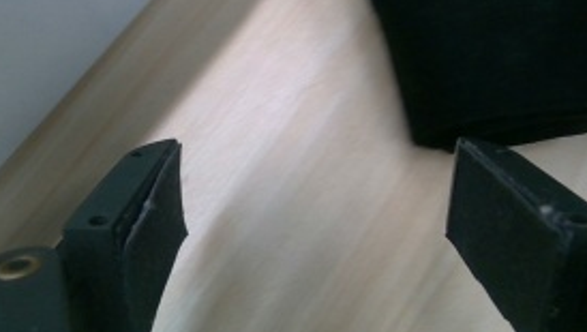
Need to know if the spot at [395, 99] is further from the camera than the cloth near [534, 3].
Yes
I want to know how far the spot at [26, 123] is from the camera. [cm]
About 13.2 cm.
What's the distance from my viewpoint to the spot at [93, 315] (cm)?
Maybe 6.9 cm.
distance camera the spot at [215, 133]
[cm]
Roughly 14.2 cm.
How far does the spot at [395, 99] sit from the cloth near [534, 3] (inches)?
Best guess: 1.8 in.
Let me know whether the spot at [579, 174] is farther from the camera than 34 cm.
No
